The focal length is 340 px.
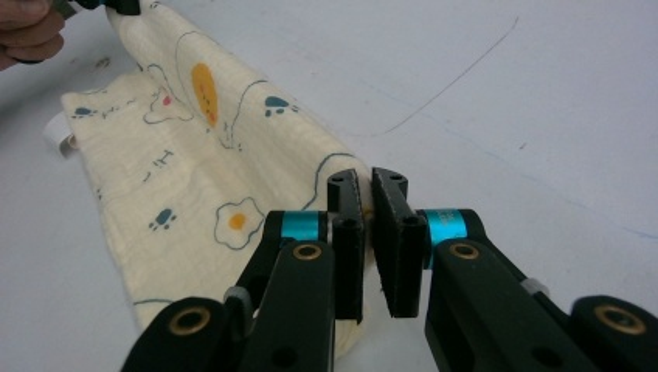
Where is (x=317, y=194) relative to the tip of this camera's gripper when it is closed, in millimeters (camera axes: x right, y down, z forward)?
(-13, -3, 8)

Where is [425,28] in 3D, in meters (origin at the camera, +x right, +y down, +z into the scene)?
(0.066, -0.106, 0.227)

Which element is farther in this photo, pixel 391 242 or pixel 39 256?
pixel 39 256

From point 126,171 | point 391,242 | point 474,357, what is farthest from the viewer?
point 126,171

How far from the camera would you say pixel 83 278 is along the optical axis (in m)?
0.18

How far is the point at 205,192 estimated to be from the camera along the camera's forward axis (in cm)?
19.6

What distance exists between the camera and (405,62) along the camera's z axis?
0.698 feet

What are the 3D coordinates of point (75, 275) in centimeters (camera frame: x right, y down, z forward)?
(-14.3, 5.1, 18.9)

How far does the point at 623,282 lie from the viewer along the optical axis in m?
0.12

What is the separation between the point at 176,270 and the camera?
171 millimetres

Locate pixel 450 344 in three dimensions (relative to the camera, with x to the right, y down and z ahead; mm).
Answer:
(23, 30, 64)

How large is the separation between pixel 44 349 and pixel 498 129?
25.1 centimetres

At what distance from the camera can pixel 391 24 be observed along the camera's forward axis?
0.24m

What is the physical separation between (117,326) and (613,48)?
28.8 cm

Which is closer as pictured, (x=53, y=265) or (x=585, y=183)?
(x=585, y=183)

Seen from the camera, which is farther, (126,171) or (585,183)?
(126,171)

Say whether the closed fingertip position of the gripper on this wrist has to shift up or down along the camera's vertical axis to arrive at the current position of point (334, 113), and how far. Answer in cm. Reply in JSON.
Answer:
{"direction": "up", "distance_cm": 5.0}

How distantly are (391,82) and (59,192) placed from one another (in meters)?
0.24

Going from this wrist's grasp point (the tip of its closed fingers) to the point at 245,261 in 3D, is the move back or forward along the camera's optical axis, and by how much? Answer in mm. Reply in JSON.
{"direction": "forward", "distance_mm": 50}

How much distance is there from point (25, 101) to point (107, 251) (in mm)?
256

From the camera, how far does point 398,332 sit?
12.8 centimetres

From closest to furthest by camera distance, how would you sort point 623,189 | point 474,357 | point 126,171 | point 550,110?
1. point 474,357
2. point 623,189
3. point 550,110
4. point 126,171

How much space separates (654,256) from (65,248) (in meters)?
0.29

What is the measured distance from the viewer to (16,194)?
0.25m

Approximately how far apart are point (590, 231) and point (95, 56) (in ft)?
1.43

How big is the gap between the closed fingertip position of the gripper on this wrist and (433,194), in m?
0.06

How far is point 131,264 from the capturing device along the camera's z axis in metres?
0.18
